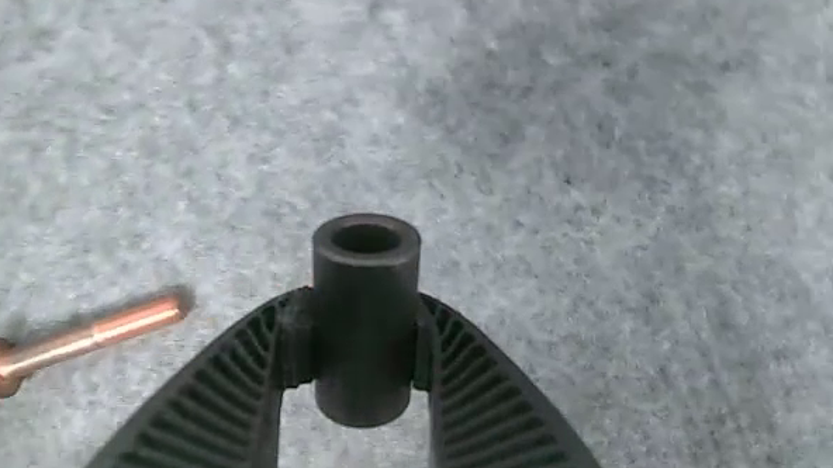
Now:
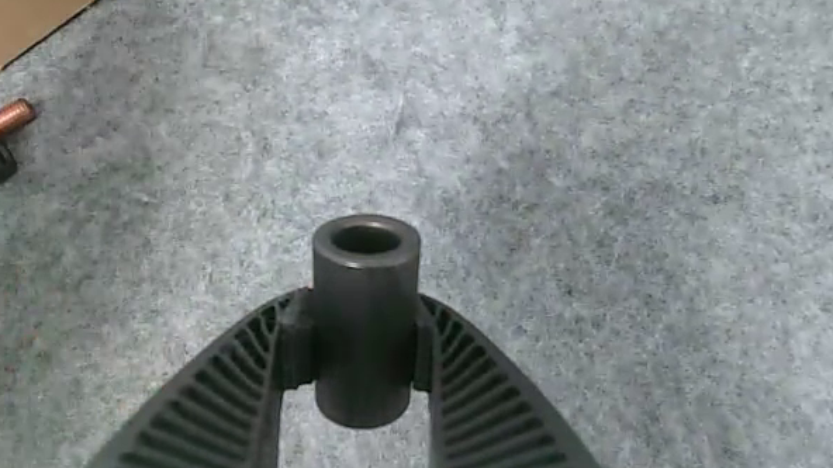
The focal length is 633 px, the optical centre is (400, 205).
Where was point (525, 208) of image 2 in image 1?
[518, 93]
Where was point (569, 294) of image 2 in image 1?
[567, 183]
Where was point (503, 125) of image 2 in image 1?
out of view
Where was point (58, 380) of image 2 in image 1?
[55, 310]
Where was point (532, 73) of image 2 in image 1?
out of view
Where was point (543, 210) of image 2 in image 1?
[538, 93]
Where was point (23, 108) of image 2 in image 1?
out of view
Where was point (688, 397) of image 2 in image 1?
[688, 276]
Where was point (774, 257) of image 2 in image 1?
[784, 126]
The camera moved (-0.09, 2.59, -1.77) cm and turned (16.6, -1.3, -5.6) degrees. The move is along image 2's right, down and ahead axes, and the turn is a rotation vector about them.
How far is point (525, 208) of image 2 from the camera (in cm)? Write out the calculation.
Same point in image 1: (518, 93)
Lens distortion: small
Without the rotation = (518, 93) rotated by (-16.6, 1.3, 5.6) degrees = (534, 290)
Disparity in y = 290 − 208 = 82 px
Pixels from centre = 290 − 205 = 85 px
Depth = (focal length × move down − pixels from centre × move ahead) ÷ disparity = (633 × 2.59 − 85 × (-1.77)) ÷ 82 = (1639.47 − (-150.45)) ÷ 82 = 1789.92 ÷ 82 = 21.8 cm
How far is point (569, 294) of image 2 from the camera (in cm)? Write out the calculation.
Same point in image 1: (567, 183)
Lens distortion: small
Without the rotation = (567, 183) rotated by (-16.6, 1.3, 5.6) degrees = (581, 388)
Disparity in y = 388 − 294 = 94 px
Pixels from centre = 388 − 205 = 183 px
Depth = (focal length × move down − pixels from centre × move ahead) ÷ disparity = (633 × 2.59 − 183 × (-1.77)) ÷ 94 = (1639.47 − (-323.91)) ÷ 94 = 1963.38 ÷ 94 = 20.9 cm
